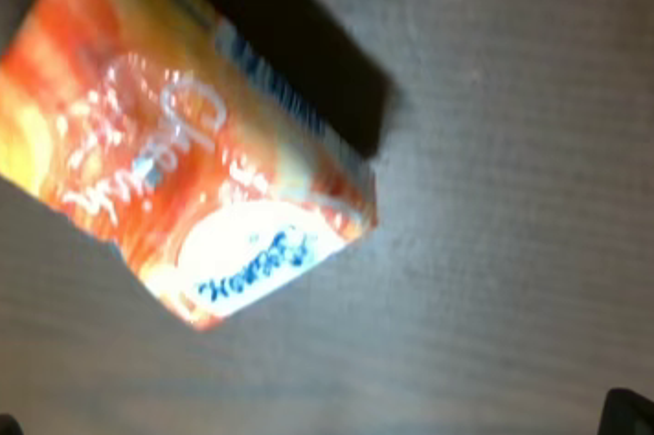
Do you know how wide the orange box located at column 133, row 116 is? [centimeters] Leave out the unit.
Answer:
6.7
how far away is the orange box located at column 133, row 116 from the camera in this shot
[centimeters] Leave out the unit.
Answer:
10.4
